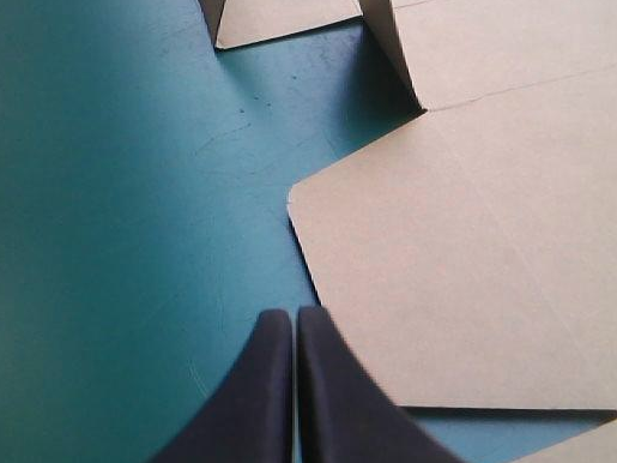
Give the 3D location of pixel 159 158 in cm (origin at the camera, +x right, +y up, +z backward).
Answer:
(-8.4, 4.1, -33.2)

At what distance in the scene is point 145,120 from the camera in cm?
35.0

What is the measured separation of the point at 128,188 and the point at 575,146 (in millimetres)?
245

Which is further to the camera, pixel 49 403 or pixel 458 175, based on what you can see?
pixel 458 175

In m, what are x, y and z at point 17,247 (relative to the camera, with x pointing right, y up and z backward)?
(-0.148, -0.008, -0.300)

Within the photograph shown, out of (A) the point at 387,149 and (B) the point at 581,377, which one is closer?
(B) the point at 581,377

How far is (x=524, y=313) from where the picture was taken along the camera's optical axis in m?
0.274

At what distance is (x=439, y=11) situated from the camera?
0.401 meters

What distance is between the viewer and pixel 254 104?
355mm

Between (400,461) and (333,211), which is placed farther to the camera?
(333,211)

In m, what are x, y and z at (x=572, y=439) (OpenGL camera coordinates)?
(0.103, -0.081, -0.244)

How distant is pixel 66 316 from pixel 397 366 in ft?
0.502

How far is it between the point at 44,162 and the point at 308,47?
0.587ft

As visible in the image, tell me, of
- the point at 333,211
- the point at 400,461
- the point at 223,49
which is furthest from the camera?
the point at 223,49

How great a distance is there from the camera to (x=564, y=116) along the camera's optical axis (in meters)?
0.342

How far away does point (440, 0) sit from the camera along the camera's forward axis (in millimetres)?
407

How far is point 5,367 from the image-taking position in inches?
10.40

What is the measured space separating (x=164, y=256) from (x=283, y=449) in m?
0.231

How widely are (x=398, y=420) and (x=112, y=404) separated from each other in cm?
20.5

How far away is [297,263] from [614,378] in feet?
0.470

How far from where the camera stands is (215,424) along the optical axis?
3.07 inches

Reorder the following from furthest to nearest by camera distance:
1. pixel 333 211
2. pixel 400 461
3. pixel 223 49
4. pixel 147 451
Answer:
pixel 223 49
pixel 333 211
pixel 147 451
pixel 400 461

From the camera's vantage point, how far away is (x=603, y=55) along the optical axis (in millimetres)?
370
